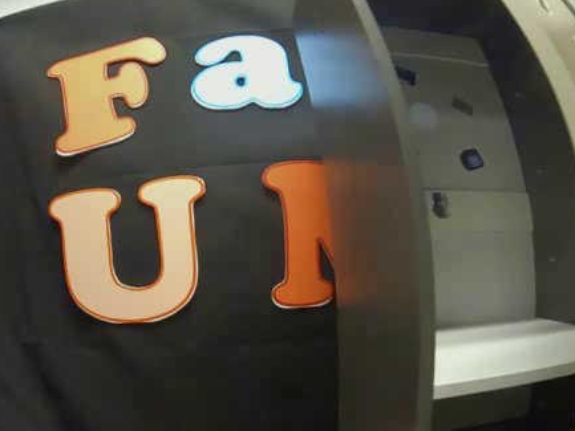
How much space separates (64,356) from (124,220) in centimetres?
35.2

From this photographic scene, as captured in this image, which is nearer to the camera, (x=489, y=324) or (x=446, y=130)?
(x=489, y=324)

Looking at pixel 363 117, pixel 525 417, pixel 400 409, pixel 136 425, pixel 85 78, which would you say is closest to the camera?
pixel 400 409

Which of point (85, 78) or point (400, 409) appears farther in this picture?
point (85, 78)

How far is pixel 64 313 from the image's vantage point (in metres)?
0.769

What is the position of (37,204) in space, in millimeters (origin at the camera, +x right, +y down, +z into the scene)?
(-525, -49, 800)

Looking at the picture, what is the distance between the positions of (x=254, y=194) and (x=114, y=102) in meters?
0.391

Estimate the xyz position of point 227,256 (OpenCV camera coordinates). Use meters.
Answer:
(-0.114, 0.089, 0.802)

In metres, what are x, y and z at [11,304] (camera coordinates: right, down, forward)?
(-0.589, 0.196, 0.751)

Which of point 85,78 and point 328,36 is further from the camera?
point 85,78

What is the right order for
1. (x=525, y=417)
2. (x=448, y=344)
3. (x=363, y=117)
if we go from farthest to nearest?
(x=525, y=417) → (x=448, y=344) → (x=363, y=117)

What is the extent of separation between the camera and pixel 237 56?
0.925 metres

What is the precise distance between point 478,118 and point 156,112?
0.643 m

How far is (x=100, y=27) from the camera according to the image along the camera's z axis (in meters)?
0.910

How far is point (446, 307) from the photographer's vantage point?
2.154ft

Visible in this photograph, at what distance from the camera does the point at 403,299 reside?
38.0cm

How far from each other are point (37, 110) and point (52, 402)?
2.528ft

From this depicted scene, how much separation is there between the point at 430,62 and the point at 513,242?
39.1cm

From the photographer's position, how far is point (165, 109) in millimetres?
866

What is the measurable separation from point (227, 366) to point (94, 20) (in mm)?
1002

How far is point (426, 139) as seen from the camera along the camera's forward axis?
711 millimetres

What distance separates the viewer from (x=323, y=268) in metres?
0.804

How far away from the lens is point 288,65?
92.6cm
